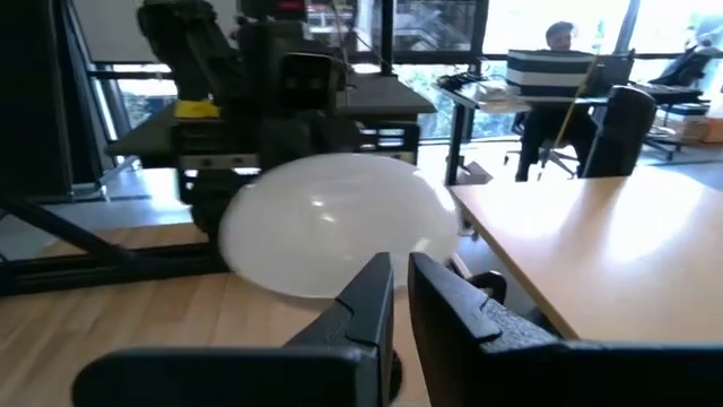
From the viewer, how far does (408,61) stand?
318.1cm

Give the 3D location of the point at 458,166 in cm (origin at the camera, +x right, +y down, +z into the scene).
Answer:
(62.0, -26.1, 252.3)

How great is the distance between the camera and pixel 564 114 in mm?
2039

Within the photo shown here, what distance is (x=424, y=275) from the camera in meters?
0.09

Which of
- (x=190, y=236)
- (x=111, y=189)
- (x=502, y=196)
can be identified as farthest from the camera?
(x=111, y=189)

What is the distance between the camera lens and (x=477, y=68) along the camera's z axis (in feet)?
10.45

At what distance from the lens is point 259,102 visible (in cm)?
27.8

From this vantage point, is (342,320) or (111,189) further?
(111,189)

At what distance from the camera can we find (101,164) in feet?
8.20

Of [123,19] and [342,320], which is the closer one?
[342,320]

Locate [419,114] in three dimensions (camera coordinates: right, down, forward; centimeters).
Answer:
(12.6, -21.7, 88.8)

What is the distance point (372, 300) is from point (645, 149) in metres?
3.98

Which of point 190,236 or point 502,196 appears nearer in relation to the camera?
point 190,236

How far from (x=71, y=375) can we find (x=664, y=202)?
3.892ft

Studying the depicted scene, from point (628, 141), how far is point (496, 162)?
1869mm

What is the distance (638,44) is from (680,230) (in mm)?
3414

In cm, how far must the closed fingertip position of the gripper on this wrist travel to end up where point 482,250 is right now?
71.3

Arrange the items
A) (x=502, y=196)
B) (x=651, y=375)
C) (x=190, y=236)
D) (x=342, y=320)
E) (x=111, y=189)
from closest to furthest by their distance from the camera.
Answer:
(x=651, y=375)
(x=342, y=320)
(x=190, y=236)
(x=502, y=196)
(x=111, y=189)

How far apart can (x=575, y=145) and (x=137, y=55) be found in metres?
2.80

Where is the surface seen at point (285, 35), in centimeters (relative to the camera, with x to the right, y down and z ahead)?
(-6.5, -13.3, 28.7)

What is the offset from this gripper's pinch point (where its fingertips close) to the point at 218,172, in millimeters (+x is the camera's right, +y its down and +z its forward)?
(-111, -40, 138)

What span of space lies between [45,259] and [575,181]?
117.8 cm

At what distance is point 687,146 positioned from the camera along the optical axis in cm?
328.5

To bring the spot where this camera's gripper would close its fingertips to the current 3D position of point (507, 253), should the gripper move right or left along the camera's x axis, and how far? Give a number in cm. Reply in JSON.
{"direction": "right", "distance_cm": 25.4}

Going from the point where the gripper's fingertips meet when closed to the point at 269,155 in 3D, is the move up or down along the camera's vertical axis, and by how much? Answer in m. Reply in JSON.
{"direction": "up", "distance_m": 0.050}

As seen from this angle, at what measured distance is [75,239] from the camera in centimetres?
54.1

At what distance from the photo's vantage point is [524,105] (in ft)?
6.24
